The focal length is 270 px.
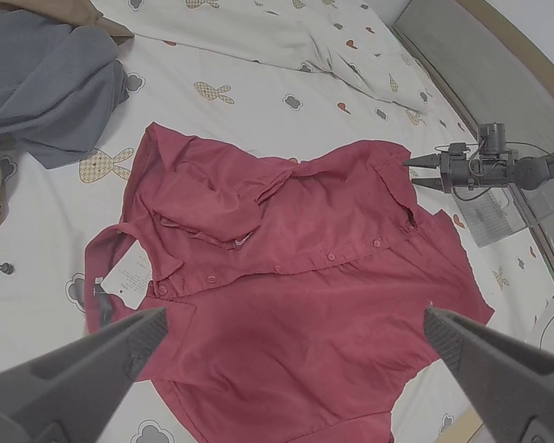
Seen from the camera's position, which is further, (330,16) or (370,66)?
(330,16)

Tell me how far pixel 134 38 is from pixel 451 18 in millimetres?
1264

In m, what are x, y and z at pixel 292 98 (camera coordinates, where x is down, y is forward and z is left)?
(-0.271, 0.567, -0.033)

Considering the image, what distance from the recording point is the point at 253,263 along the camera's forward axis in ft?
1.21

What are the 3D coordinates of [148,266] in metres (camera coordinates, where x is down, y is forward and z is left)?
(0.058, 0.318, 0.154)

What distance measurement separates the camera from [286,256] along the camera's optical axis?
0.39m

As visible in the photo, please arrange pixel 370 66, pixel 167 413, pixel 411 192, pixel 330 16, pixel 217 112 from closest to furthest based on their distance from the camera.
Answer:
pixel 167 413, pixel 217 112, pixel 411 192, pixel 370 66, pixel 330 16

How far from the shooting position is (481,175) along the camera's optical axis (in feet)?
1.39

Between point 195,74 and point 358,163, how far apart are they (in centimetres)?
37.4

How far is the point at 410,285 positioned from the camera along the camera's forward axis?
16.91 inches

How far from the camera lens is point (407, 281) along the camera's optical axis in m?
0.43

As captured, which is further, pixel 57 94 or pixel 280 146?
pixel 280 146

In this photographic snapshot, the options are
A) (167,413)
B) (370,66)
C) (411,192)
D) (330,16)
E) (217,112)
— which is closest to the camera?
(167,413)

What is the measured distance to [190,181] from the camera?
1.104ft

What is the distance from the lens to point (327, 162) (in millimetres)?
448

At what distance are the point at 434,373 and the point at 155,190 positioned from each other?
0.52 meters

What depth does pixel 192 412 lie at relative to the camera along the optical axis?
264 mm

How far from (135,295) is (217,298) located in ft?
0.31

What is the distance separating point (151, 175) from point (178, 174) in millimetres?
48

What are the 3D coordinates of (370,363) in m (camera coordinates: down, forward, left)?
(0.205, 0.360, -0.128)

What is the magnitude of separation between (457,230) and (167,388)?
649 millimetres

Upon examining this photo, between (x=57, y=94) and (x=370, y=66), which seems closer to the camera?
(x=57, y=94)

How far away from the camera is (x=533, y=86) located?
659 millimetres
